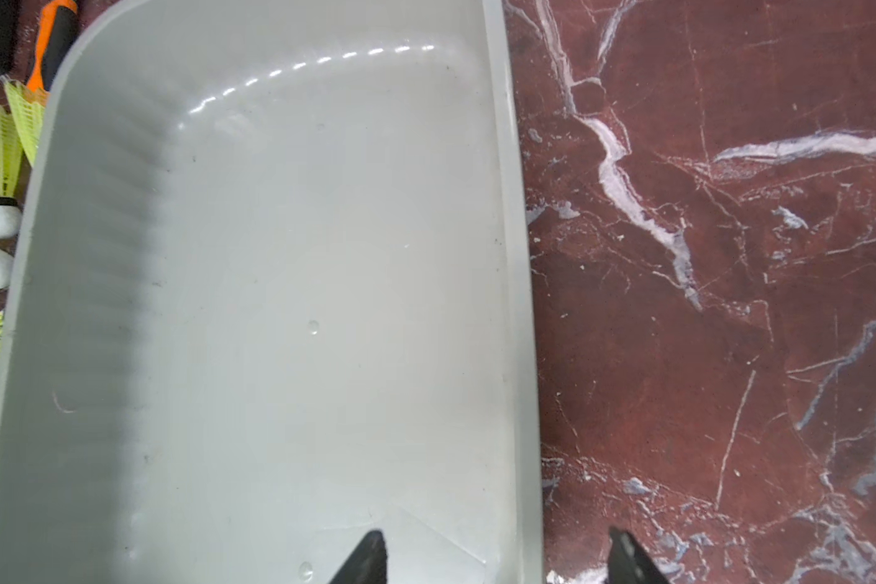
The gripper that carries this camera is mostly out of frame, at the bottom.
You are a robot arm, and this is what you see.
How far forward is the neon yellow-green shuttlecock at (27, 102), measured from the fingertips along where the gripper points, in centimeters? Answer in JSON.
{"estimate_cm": 26.3}

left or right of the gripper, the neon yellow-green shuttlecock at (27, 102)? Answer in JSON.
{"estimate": "left"}

